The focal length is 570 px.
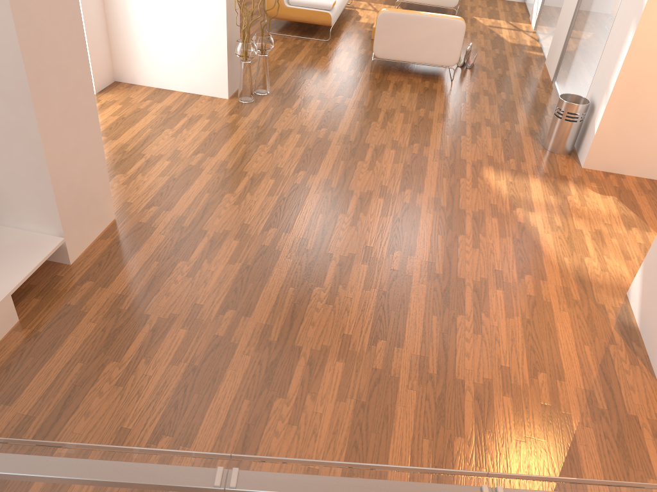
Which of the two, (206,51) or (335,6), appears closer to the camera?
(206,51)

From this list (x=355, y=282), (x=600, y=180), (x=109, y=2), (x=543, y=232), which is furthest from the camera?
(x=109, y=2)

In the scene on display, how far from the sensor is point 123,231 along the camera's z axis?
11.4ft

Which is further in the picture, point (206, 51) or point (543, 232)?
point (206, 51)

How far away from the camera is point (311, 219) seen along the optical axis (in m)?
3.75

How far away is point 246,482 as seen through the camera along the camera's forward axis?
1418 mm

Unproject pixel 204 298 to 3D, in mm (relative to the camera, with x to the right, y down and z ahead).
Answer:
(-666, 280, 3051)

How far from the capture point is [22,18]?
8.05 feet

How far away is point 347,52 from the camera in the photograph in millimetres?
6669

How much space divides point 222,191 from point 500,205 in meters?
1.98

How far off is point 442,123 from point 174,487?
14.5 ft

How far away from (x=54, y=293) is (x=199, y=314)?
2.56 ft

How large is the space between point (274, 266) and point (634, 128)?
3.11 meters

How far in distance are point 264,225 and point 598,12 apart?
3.79 metres

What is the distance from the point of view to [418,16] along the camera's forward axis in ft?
18.9

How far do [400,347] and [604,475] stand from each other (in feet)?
3.39

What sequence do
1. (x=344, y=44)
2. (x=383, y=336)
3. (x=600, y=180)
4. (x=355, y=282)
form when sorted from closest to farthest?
1. (x=383, y=336)
2. (x=355, y=282)
3. (x=600, y=180)
4. (x=344, y=44)

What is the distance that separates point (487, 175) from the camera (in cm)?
446

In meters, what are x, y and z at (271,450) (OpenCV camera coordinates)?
(-0.24, 0.84, 2.34)

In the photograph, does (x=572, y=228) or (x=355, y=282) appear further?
(x=572, y=228)

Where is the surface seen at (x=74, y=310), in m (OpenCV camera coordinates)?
(-1.29, 0.33, 2.90)

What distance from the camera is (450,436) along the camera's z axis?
2.47 metres

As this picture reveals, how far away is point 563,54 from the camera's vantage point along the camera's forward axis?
621cm
